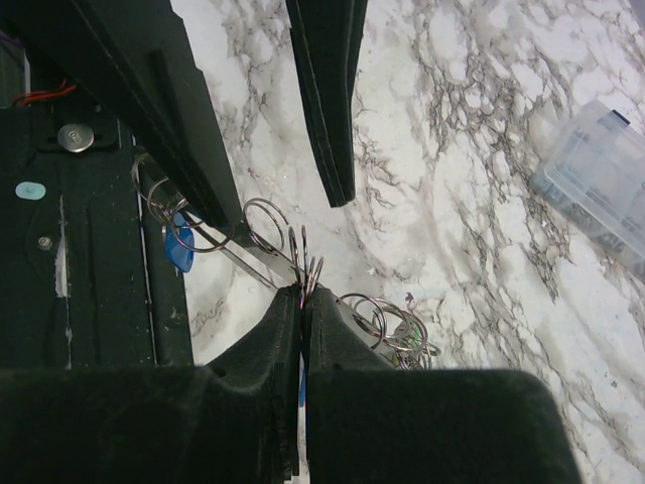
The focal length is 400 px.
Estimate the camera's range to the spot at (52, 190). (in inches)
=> 13.6in.
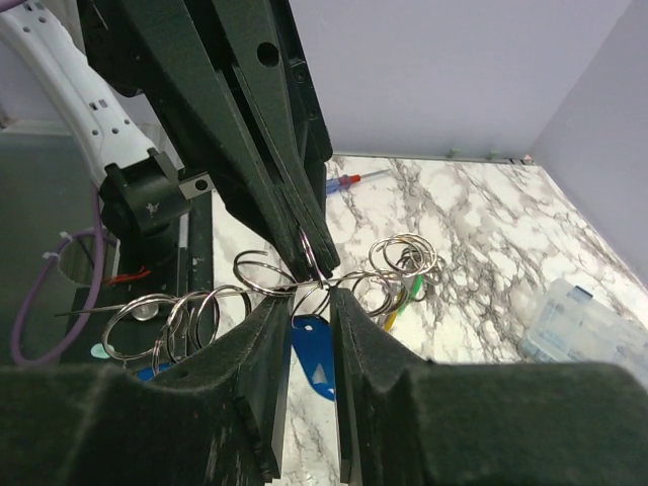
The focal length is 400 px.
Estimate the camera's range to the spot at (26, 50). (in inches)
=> 14.6in.
